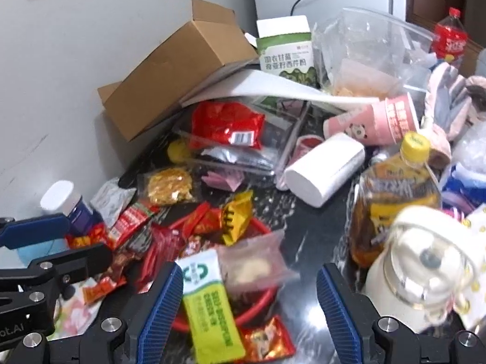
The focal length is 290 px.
### If the image is revealed gradually from the bottom up, which of the white roll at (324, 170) or the red-orange wrapper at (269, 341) appears first?
(A) the white roll (B) the red-orange wrapper
(B)

### Pushed sideways the long way to the frame's border, which border does the white roll hit, right or left?
(A) left (B) right
(A)

### If an object at the centre and the white roll were listed from right to left, would the white roll be listed after or before the centre object?
(A) after (B) before
(B)

